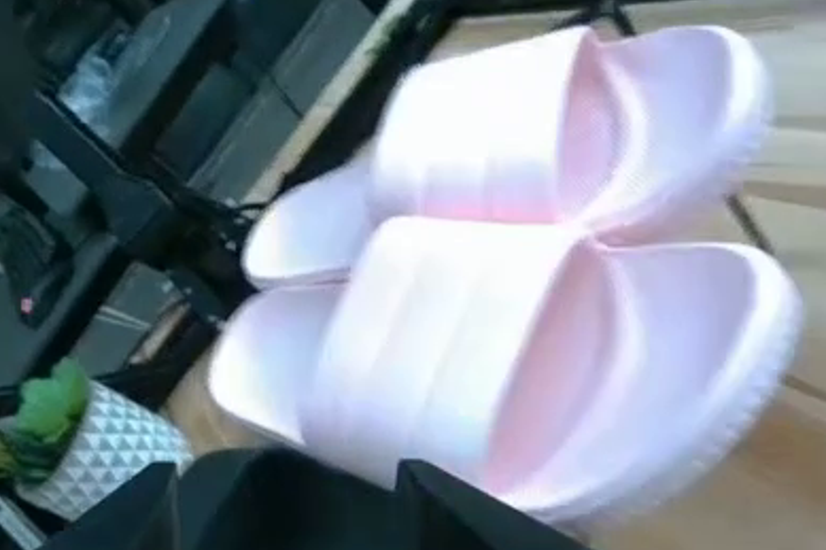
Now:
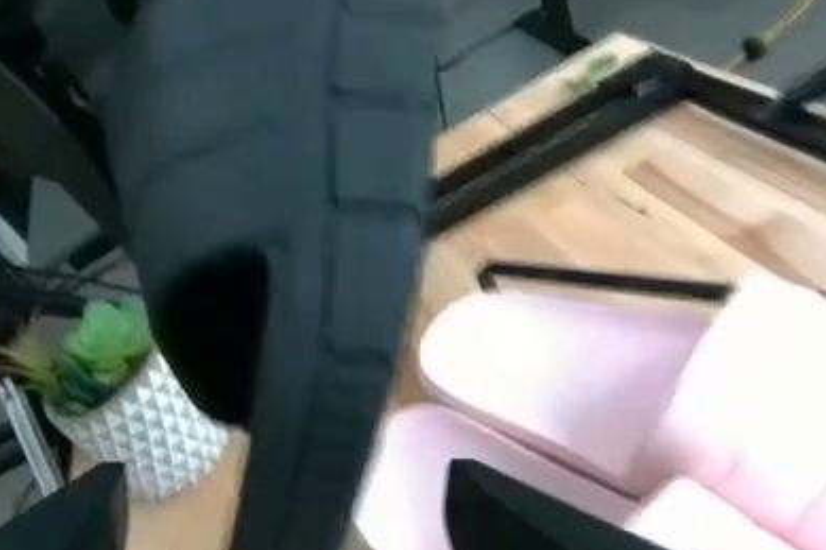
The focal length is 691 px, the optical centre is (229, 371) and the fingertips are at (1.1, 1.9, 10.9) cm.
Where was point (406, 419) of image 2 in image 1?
[246, 314]
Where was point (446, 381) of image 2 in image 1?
[265, 271]
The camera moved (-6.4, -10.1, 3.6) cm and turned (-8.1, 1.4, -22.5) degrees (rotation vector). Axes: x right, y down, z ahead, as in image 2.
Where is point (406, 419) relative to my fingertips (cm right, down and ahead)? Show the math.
Same point in image 1: (246, 314)
Lens distortion: small
Corrected for the turn = (246, 314) rotated by (8.1, -1.4, 22.5) degrees = (270, 224)
Parallax in y = 224 - 419 = -195 px
Pixels from centre = 224 - 371 = -147 px
Depth = (focal length * move down - pixels from centre * move ahead) / parallax = (691 * (-10.1) - (-147) * 3.6) / (-195) = (-6979.1 - (-529.2)) / (-195) = -6449.9 / (-195) = 33.1 cm
Right of the camera = (x - centre x) * depth / focal length = (406 - 229) * 33.1 / 691 = 8.5 cm
Down from the camera = (y - centre y) * depth / focal length = (419 - 371) * 33.1 / 691 = 2.3 cm
From the fingertips = (right, down, depth) - fingertips = (8.5, 2.3, 33.1) - (1.1, 1.9, 10.9) = (7.4, 0.4, 22.2) cm
If I closed now, would that point be between the fingertips? no
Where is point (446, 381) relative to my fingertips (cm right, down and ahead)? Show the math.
Same point in image 1: (265, 271)
Lens distortion: small
Corrected for the turn = (265, 271) rotated by (8.1, -1.4, 22.5) degrees = (305, 190)
Parallax in y = 190 - 381 = -191 px
Pixels from centre = 190 - 371 = -181 px
Depth = (focal length * move down - pixels from centre * move ahead) / parallax = (691 * (-10.1) - (-181) * 3.6) / (-191) = (-6979.1 - (-651.6)) / (-191) = -6327.5 / (-191) = 33.1 cm
Right of the camera = (x - centre x) * depth / focal length = (446 - 229) * 33.1 / 691 = 10.4 cm
Down from the camera = (y - centre y) * depth / focal length = (381 - 371) * 33.1 / 691 = 0.5 cm
From the fingertips = (right, down, depth) - fingertips = (10.4, 0.5, 33.1) - (1.1, 1.9, 10.9) = (9.3, -1.4, 22.2) cm
If I closed now, would that point be between the fingertips? no
